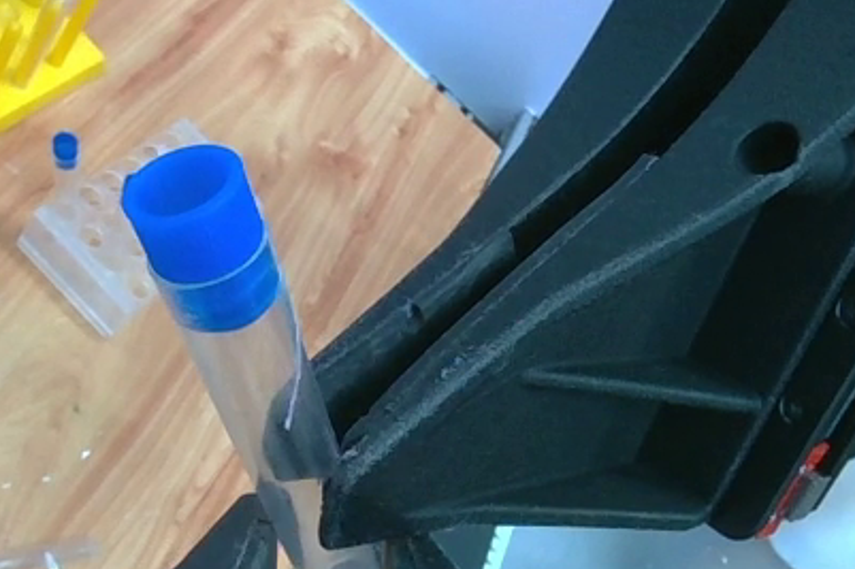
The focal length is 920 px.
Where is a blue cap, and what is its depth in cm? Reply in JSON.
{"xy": [188, 199], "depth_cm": 9.6}
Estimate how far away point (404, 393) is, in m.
0.123
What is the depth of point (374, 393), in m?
0.130
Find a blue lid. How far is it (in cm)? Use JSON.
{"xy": [62, 137], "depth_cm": 46.0}
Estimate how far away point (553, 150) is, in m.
0.141
